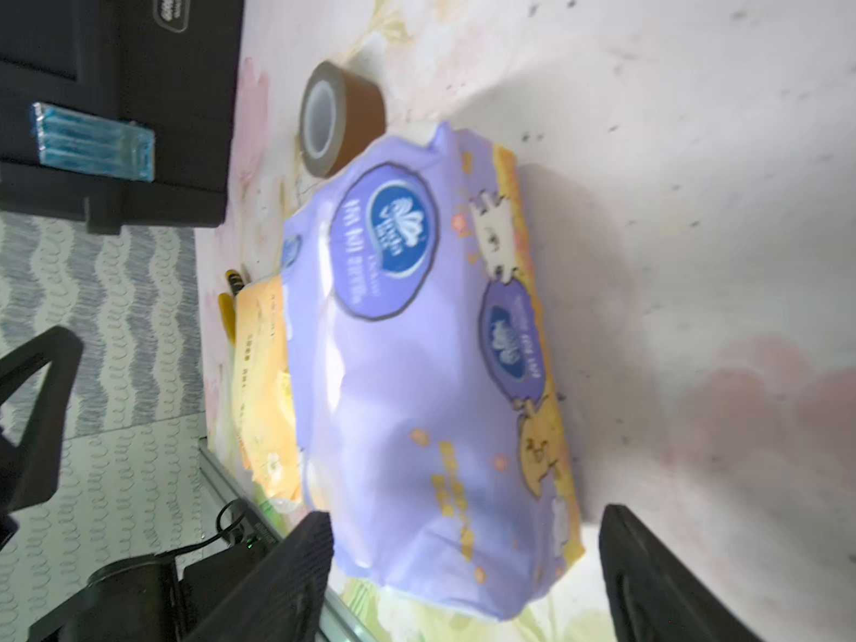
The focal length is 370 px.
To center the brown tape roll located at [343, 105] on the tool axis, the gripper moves 3 in left and 4 in up.
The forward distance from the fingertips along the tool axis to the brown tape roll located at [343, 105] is 6 in.
